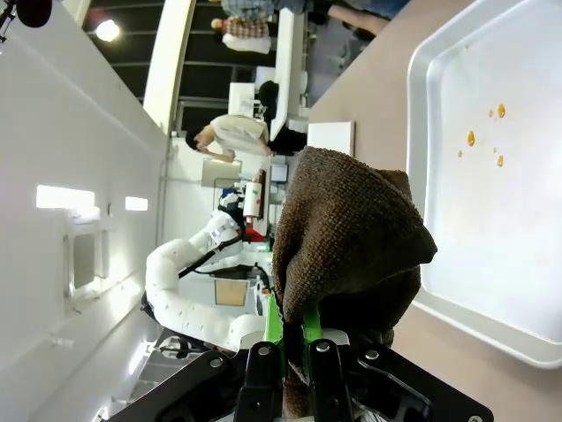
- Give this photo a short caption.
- Gripper holding a cloth beside a spotted tray
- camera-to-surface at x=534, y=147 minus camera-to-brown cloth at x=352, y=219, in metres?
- About 0.12 m further away.
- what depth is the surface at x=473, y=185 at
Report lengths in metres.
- Its depth is about 0.32 m.
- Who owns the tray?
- I can't tell who owns the tray from the photo.
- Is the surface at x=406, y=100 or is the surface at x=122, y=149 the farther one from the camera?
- The surface at x=122, y=149 is further away.
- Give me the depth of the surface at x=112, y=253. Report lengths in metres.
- Maybe 3.55 m.
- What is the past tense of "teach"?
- Taught
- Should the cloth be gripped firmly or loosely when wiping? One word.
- Firmly
